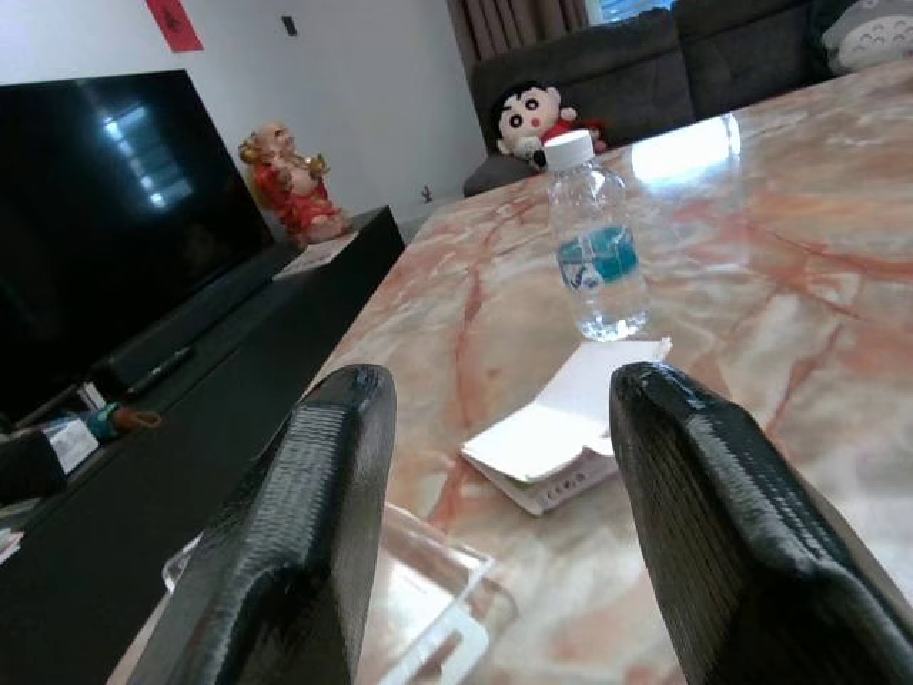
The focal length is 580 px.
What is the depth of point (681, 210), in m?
0.585
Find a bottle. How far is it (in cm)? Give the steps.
Location: (588, 213)
Opposite edges: (558, 243), (629, 228)
Span in pixels = √((629 - 558)² + (243 - 228)²) = 73 px
Actual span ≈ 4.7 cm
Depth = focal length × actual span / span in pixels = 580 × 4.7 / 73 = 37.3 cm
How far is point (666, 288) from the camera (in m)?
0.446
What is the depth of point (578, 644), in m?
0.219
